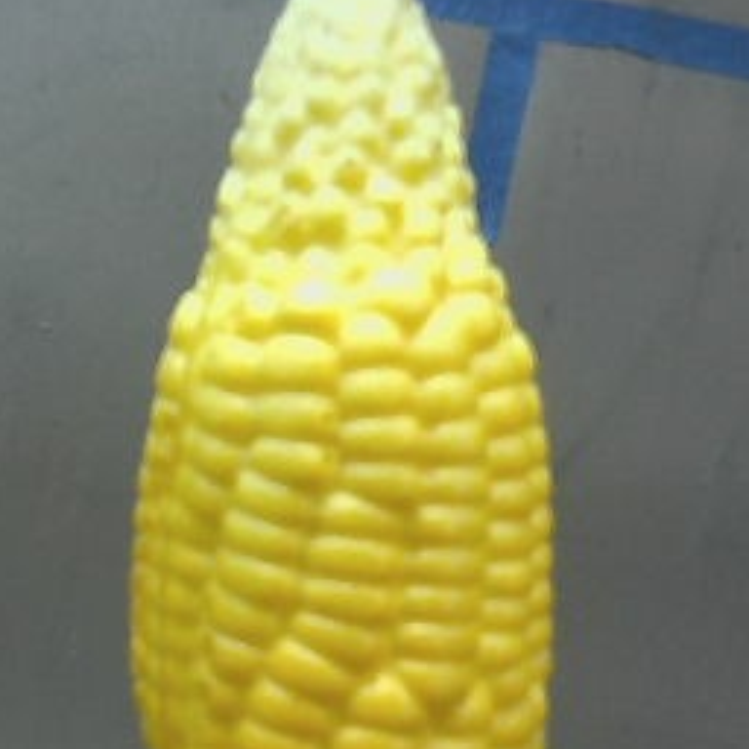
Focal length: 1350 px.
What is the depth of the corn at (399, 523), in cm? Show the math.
Actual size ~ 4.1 cm
Edge pixels: (136, 523), (548, 523)
Apparent size = 548 - 136 = 412 px
Distance from the camera = focal length * actual size / apparent size = 1350 * 4.1 / 412 = 13.4 cm
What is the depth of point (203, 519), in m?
0.129
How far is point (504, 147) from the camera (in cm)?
28.7
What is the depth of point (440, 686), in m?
0.126
